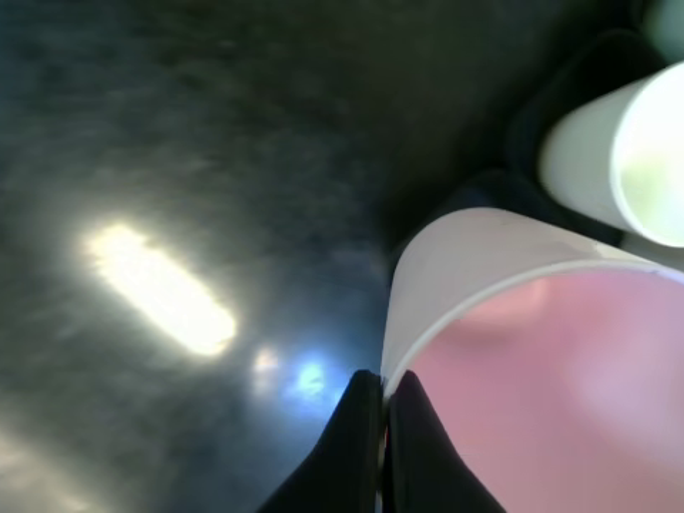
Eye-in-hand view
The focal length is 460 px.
depth from camera for the surface at <338, 220> Answer: 260 millimetres.
How much farther than the surface at <613, 121> is the surface at <164, 365> from the camera? Answer: 70 millimetres.
How far back from the lens is the surface at <213, 26>? Answer: 239 millimetres.
What's the depth to the surface at <43, 193>? Answer: 240 millimetres.
Tell me the distance from the camera to the surface at <321, 235>. Answer: 260 millimetres.
what is distance of the surface at <281, 87> to the camera Answer: 247 millimetres.
